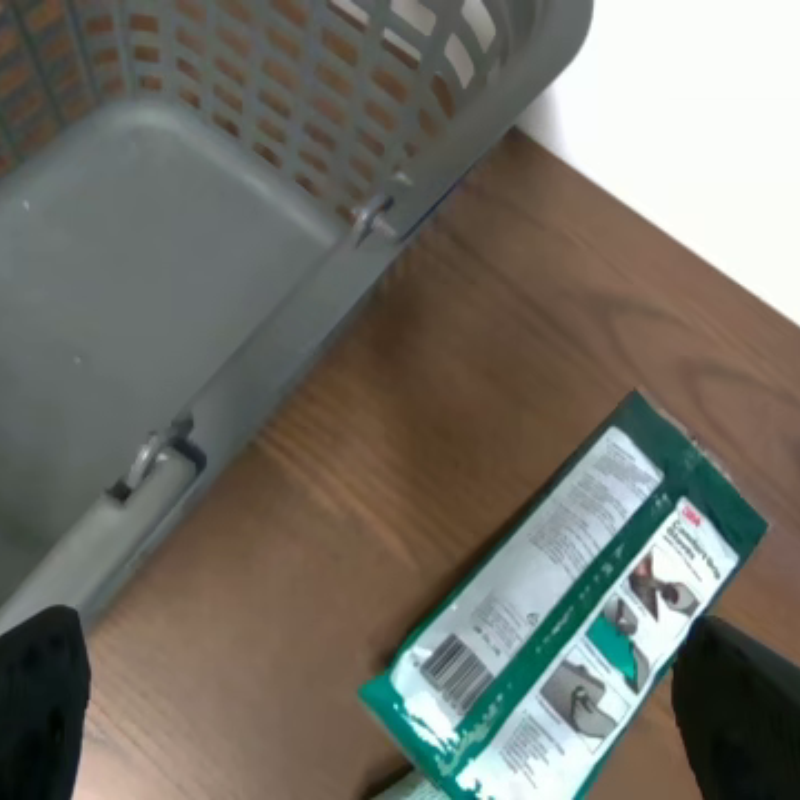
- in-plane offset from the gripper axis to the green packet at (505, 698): 7cm to the right, then 27cm down
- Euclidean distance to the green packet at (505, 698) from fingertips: 36cm
